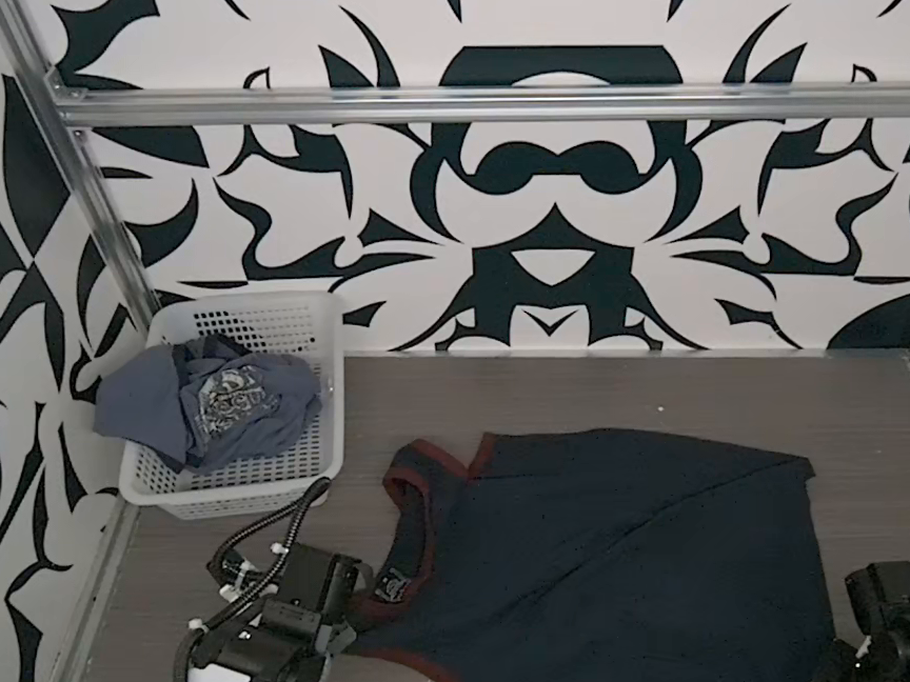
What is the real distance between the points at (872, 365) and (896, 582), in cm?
62.4
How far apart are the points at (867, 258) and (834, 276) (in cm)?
4.9
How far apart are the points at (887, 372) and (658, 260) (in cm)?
41.7
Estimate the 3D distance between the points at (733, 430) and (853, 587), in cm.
44.6
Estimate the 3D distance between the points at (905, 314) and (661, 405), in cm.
40.9
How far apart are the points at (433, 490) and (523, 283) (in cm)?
36.4
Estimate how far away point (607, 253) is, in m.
1.144
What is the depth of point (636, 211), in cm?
109.3
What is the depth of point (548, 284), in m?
1.192
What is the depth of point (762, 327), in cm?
125.0
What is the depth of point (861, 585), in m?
0.749
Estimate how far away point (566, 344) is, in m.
1.269
